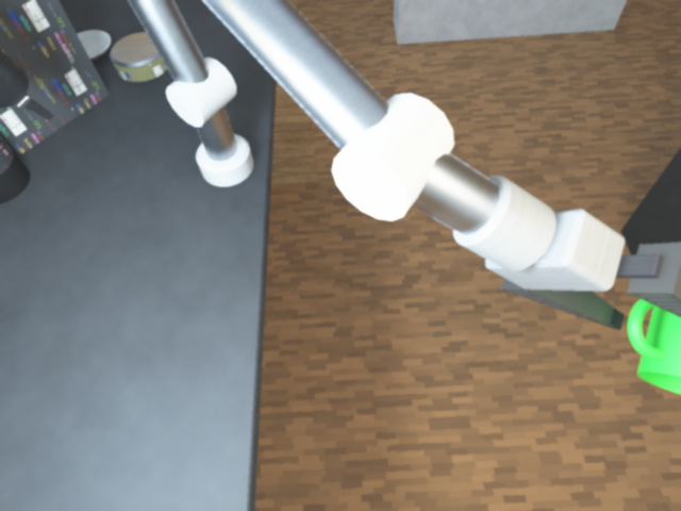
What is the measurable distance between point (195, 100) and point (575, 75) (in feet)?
5.784

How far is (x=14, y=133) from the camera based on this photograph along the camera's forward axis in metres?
0.687

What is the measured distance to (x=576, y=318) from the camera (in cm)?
134.5

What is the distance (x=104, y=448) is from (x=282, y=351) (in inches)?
33.71

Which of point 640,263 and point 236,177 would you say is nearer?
point 640,263

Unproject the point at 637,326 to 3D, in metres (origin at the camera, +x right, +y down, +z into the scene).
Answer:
(0.243, 0.058, 0.410)

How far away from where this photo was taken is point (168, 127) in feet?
2.383

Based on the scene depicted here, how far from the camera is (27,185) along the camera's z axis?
67.7cm

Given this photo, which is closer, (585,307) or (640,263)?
(640,263)

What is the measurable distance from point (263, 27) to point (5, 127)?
545mm

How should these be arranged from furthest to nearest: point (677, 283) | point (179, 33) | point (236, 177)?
point (236, 177) > point (179, 33) > point (677, 283)

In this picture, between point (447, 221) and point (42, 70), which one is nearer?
point (447, 221)

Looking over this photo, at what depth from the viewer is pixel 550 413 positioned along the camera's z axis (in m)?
1.215

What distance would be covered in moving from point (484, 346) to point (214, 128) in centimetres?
97.6

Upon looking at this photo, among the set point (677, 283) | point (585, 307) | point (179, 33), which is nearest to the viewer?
point (677, 283)

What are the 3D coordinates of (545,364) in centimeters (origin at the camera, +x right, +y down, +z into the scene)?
(52.3, 27.9, 128.1)

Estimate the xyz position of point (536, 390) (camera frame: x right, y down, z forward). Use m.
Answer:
(0.488, 0.335, 1.247)

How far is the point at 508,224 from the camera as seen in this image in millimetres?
314

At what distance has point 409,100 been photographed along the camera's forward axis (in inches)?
11.75

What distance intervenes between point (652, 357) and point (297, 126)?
3.920 feet

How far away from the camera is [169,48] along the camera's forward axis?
0.512m

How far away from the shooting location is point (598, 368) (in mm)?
1268

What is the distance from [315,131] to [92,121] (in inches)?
43.43
